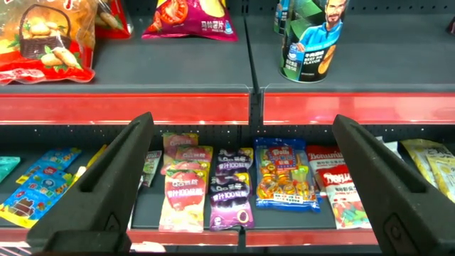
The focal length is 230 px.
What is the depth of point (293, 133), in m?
0.75
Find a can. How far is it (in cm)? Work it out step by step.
Position in the image: (316, 15)
Opposite edges: (284, 33), (335, 43)
Size in pixels = √((335 - 284)² + (43 - 33)²) = 52 px
True size ≈ 6.1 cm
Distance from the camera = focal length · true size / size in pixels = 230 · 6.1 / 52 = 27.0 cm
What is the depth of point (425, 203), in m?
0.07
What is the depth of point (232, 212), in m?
0.59
